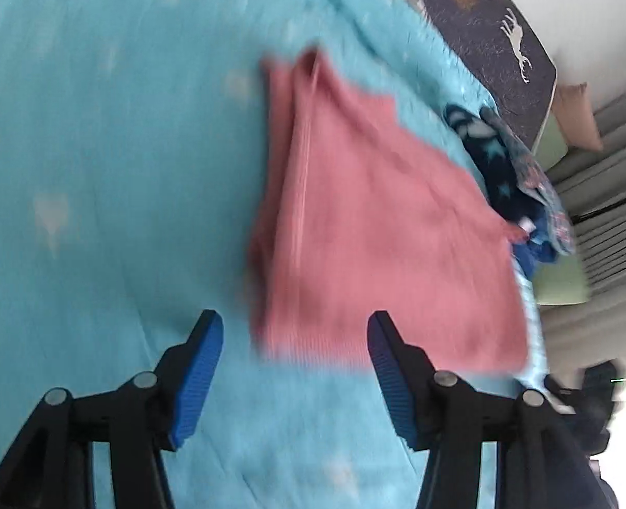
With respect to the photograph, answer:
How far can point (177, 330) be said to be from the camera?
0.375 ft

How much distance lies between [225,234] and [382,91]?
10.77 inches

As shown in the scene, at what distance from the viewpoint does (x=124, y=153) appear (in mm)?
130

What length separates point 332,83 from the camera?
0.695ft

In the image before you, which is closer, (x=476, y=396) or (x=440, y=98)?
(x=476, y=396)

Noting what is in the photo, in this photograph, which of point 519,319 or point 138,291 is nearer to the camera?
point 138,291

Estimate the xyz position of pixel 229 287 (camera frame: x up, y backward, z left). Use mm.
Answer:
(-14, -134, 36)

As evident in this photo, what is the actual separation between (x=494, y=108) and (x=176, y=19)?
3.103 ft

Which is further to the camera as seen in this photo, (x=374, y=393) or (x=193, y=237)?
(x=374, y=393)

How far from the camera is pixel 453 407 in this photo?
68 mm

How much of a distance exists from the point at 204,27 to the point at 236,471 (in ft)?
0.95

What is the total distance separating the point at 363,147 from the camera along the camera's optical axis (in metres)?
0.20

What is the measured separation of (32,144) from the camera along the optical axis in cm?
10.8

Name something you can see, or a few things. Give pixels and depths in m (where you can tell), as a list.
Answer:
- light blue bedsheet (75, 144): 0.119 m
- pink garment (375, 221)
- dark blue starred garment (494, 160): 0.457 m

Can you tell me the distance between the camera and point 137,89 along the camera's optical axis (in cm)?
15.0

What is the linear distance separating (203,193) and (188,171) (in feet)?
0.05

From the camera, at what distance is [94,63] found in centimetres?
14.6

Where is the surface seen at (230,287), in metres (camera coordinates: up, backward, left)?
(-0.014, -0.134, 0.035)
